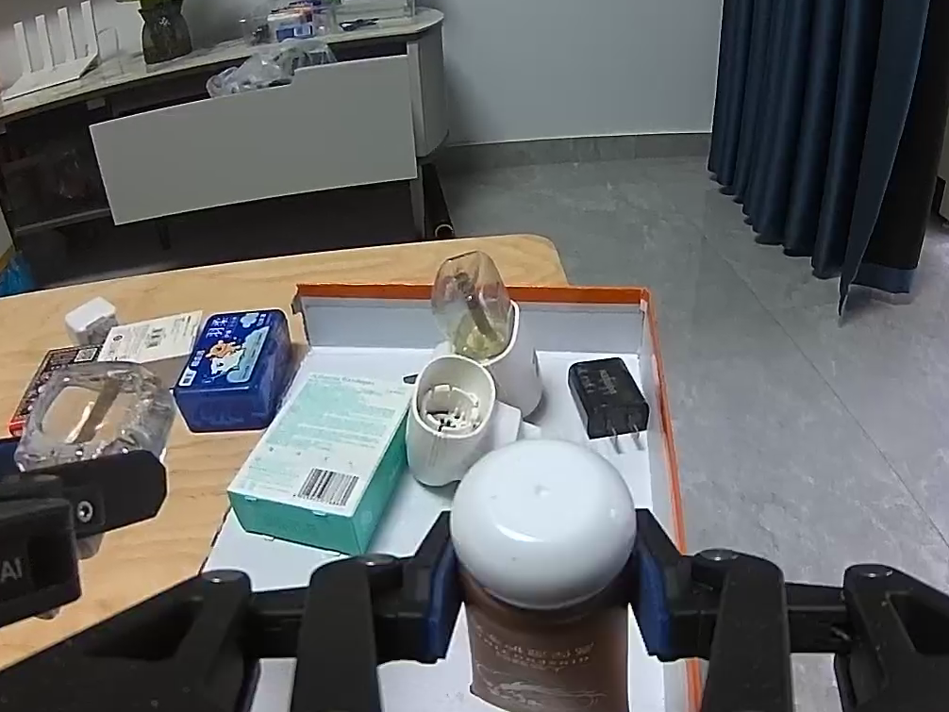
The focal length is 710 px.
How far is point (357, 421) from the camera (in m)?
0.36
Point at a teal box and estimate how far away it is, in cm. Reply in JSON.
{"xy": [318, 482], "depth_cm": 32.2}
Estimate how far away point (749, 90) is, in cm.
142.0
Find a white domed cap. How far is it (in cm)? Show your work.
Pixel: (543, 516)
Edges: (451, 524), (635, 524)
Apparent span = 635 − 451 = 184 px
Actual span ≈ 2.9 cm
Depth = focal length × actual span / apparent span = 710 × 2.9 / 184 = 11.2 cm
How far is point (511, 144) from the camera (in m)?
1.74
